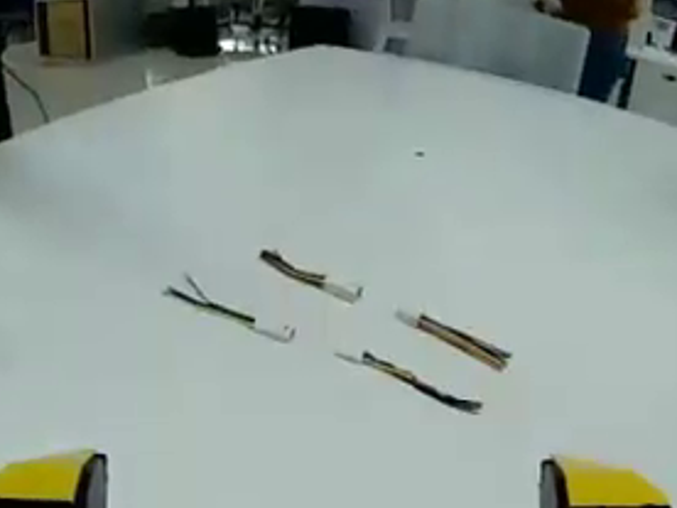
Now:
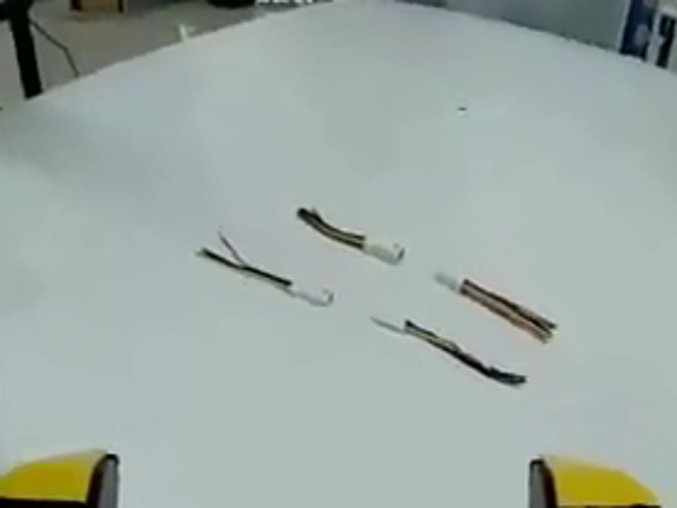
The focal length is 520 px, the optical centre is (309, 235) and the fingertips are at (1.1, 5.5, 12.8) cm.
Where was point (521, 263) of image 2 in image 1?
[477, 298]
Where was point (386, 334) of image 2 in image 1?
[346, 367]
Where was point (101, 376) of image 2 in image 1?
[71, 409]
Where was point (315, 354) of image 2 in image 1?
[277, 389]
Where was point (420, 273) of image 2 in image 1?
[379, 310]
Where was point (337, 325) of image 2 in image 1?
[299, 360]
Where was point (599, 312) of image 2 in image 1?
[555, 341]
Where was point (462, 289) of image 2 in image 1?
[419, 324]
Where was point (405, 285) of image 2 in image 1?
[364, 321]
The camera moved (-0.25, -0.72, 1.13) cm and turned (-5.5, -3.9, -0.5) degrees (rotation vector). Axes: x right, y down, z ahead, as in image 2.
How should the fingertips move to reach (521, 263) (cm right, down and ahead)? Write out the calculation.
In image 1: (477, 298)
Lens distortion: too large to triangulate
Depth by eye ≈ 34.1 cm
Right of the camera ≈ 14.7 cm
Down from the camera ≈ 2.0 cm
Offset = (right, down, depth) − fingertips = (14.7, 2.0, 34.1) − (1.1, 5.5, 12.8) = (13.6, -3.5, 21.3) cm
Between the fingers? no
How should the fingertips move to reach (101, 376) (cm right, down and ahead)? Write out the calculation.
In image 1: (71, 409)
Lens distortion: too large to triangulate
Depth by eye ≈ 26.0 cm
Right of the camera ≈ -11.3 cm
Down from the camera ≈ 7.7 cm
Offset = (right, down, depth) − fingertips = (-11.3, 7.7, 26.0) − (1.1, 5.5, 12.8) = (-12.4, 2.2, 13.2) cm
Between the fingers? no
